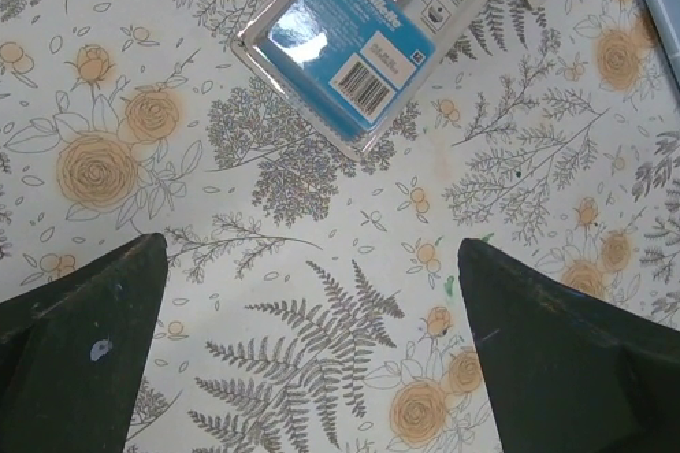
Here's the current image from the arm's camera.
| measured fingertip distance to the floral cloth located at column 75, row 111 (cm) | 18 |
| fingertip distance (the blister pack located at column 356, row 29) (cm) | 19 |
